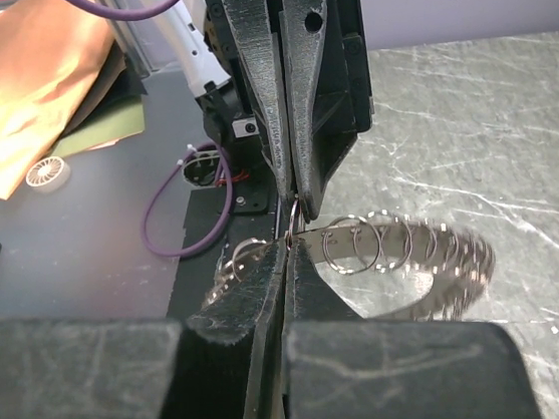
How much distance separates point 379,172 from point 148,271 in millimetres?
329

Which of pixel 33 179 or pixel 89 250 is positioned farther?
pixel 33 179

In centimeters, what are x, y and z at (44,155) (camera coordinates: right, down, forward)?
(-39.7, -9.1, 68.4)

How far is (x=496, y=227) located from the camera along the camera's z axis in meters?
0.448

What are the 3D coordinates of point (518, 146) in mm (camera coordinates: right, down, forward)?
(322, -85, 509)

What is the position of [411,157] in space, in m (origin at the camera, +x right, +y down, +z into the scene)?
(0.184, -0.072, 0.535)

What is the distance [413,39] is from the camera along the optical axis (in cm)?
71.3

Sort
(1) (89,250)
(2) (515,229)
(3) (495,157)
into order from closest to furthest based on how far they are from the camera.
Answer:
(2) (515,229)
(3) (495,157)
(1) (89,250)

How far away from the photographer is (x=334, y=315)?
0.079 m

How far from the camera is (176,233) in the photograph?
1.749 feet

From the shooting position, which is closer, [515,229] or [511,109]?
[515,229]

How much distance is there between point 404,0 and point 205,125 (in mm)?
431

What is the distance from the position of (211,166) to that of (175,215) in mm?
89

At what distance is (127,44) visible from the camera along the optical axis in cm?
75.0

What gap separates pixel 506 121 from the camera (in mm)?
540

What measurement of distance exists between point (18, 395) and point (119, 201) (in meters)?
0.598

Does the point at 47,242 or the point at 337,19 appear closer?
the point at 337,19

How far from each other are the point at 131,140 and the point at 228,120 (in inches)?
10.94

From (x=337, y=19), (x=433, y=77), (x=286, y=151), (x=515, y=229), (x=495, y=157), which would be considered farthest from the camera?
(x=433, y=77)

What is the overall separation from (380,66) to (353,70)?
20.75 inches

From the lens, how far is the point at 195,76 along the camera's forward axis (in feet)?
1.470

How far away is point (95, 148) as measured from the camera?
0.678m

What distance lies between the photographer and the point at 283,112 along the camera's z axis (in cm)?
15.9
